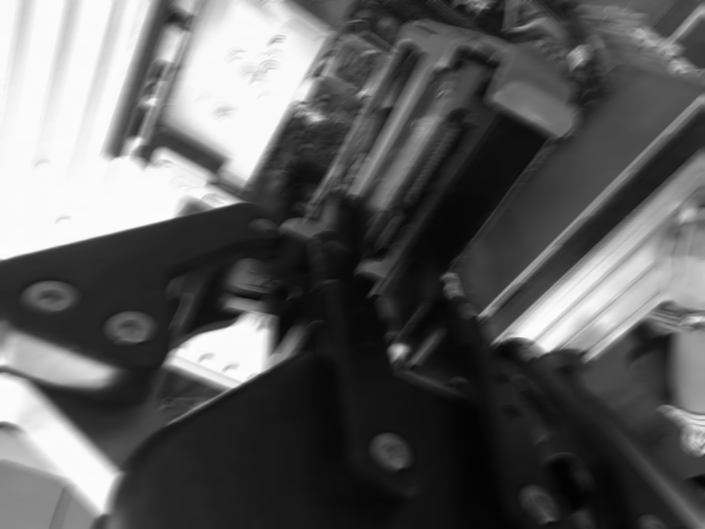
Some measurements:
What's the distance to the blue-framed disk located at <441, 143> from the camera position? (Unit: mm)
114
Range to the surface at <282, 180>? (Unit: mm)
405
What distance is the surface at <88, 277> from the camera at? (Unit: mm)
73
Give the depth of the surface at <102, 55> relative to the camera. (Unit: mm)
443
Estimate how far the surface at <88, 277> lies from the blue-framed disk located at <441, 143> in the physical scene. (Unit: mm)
86
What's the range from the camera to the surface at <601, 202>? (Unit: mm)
333
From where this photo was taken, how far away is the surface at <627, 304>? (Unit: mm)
594
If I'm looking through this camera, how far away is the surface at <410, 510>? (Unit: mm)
62
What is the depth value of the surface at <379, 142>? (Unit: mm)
155
